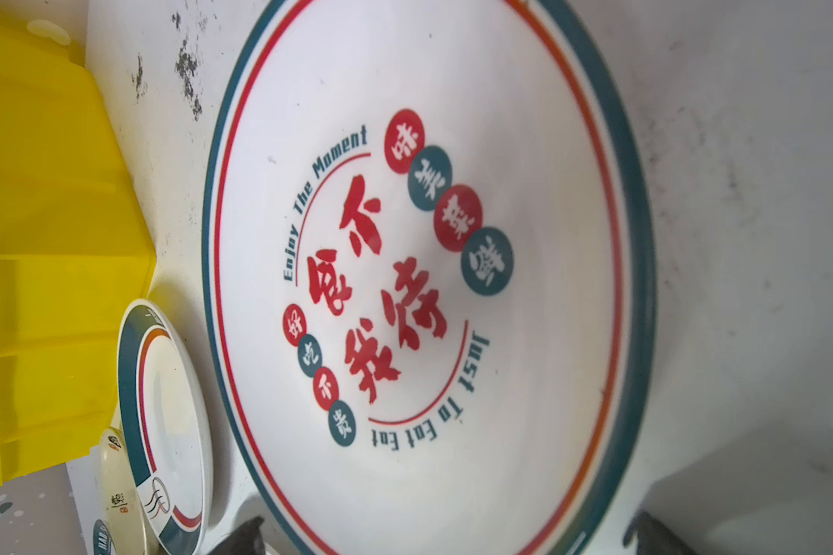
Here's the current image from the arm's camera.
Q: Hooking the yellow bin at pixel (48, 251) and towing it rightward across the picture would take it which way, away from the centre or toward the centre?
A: toward the centre
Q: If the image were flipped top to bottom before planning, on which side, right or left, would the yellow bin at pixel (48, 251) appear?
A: left
